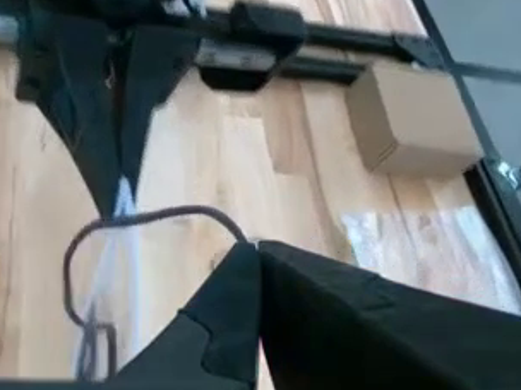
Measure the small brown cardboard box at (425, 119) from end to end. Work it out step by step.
Real span ~ 12.2 cm
Edges: (350, 119), (470, 119)
Span in the image = 470 - 350 = 120 px
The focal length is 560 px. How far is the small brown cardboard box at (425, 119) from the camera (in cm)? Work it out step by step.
Distance = focal length * real span / span in the image = 560 * 12.2 / 120 = 56.9 cm
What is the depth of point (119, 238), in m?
0.224
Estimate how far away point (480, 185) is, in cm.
57.9
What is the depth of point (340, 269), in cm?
8.7
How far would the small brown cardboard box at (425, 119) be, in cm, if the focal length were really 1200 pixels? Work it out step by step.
Distance = focal length * real span / span in the image = 1200 * 12.2 / 120 = 122.0 cm
